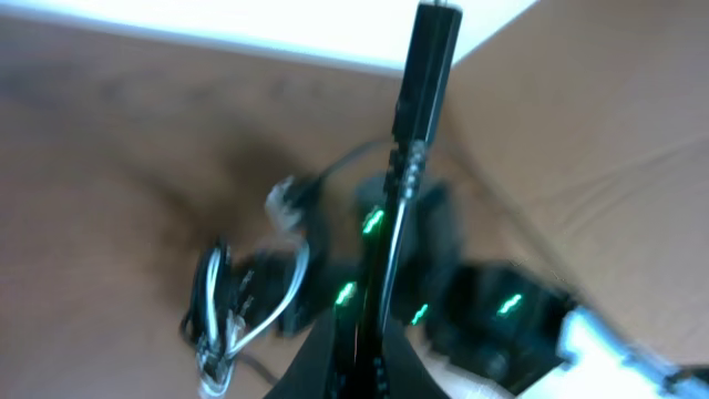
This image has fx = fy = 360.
Prompt: Is the camera more than 20 cm away from the spot at x=218, y=87?
Response: Yes

Prompt: Given the spot at x=194, y=188 and the spot at x=117, y=331, return the one closer to the camera. Tell me briefly.
Response: The spot at x=117, y=331 sits closer.

Prompt: How far does the camera sit from the spot at x=505, y=353, in cm? Tell me briefly.
Response: Somewhere near 22.3 cm.

Prompt: Looking at this photo, what's the depth of the spot at x=503, y=366, in cm? Tell me briefly.
Response: I'd estimate 22.4 cm.

Prompt: What's the depth of the spot at x=448, y=258 in this frame, in cm? Tell me briefly.
Response: 25.2 cm or so.

Prompt: Please give distance of the spot at x=194, y=188 from the spot at x=505, y=353. (Unit: cm) Tell me briefly.
Response: That's roughly 40.3 cm.

Prompt: How far is the spot at x=448, y=258 to the spot at x=117, y=331, in cm? Tell me briefly.
Response: I get 34.2 cm.

